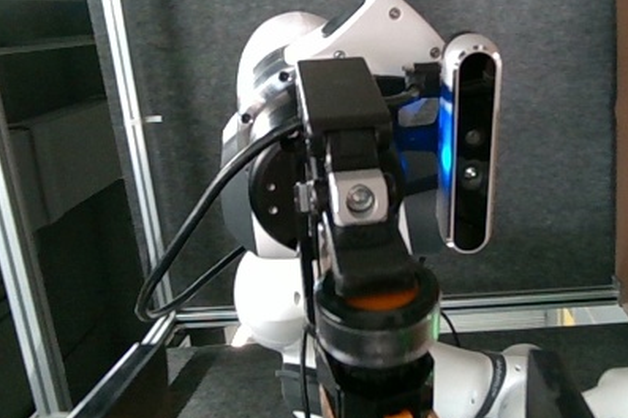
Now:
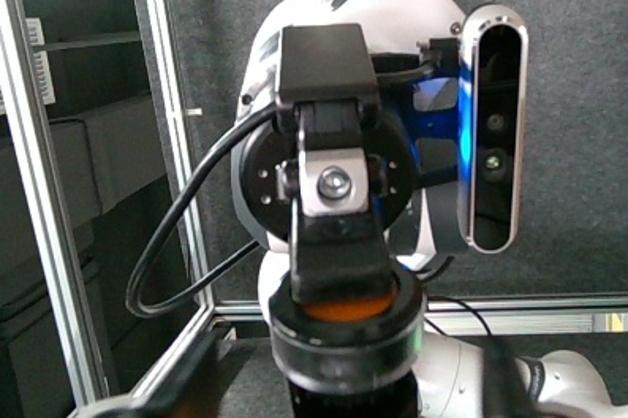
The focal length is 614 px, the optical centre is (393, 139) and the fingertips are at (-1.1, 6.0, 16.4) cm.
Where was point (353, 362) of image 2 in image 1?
[390, 342]
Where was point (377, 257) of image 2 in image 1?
[402, 258]
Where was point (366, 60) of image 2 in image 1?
[376, 93]
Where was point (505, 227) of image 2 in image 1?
[481, 229]
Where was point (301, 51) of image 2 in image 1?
[321, 85]
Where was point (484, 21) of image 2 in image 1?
[464, 49]
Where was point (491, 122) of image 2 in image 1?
[469, 137]
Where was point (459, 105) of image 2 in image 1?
[439, 121]
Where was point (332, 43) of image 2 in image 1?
[346, 77]
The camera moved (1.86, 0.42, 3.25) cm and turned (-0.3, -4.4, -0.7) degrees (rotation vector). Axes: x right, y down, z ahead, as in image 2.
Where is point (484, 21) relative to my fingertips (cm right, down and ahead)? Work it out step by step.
Match in image 1: (464, 49)
Lens distortion: small
Without the rotation = (464, 49) rotated by (0.3, 4.4, 0.7) degrees = (514, 46)
Shift in x = 514 - 484 = 30 px
Pixels from centre = 514 - 393 = 121 px
Depth = (focal length * move right - pixels from centre * move ahead) / shift = (614 * 1.86 - 121 * 3.25) / 30 = (1142.04 - 393.25) / 30 = 748.79 / 30 = 25.0 cm
Right of the camera = (x - centre x) * depth / focal length = (484 - 393) * 25.0 / 614 = 3.7 cm
Down from the camera = (y - centre y) * depth / focal length = (21 - 139) * 25.0 / 614 = -4.8 cm
From the fingertips = (right, down, depth) - fingertips = (3.7, -4.8, 25.0) - (-1.1, 6.0, 16.4) = (4.8, -10.8, 8.6) cm
Between the fingers? no
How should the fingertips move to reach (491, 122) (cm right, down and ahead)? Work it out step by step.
Match in image 1: (469, 137)
Lens distortion: small
Without the rotation = (469, 137) rotated by (0.3, 4.4, 0.7) degrees = (517, 135)
Shift in x = 517 - 491 = 26 px
Pixels from centre = 517 - 393 = 124 px
Depth = (focal length * move right - pixels from centre * move ahead) / shift = (614 * 1.86 - 124 * 3.25) / 26 = (1142.04 - 403) / 26 = 739.04 / 26 = 28.4 cm
Right of the camera = (x - centre x) * depth / focal length = (491 - 393) * 28.4 / 614 = 4.5 cm
Down from the camera = (y - centre y) * depth / focal length = (122 - 139) * 28.4 / 614 = -0.8 cm
From the fingertips = (right, down, depth) - fingertips = (4.5, -0.8, 28.4) - (-1.1, 6.0, 16.4) = (5.6, -6.8, 12.0) cm
Between the fingers? no
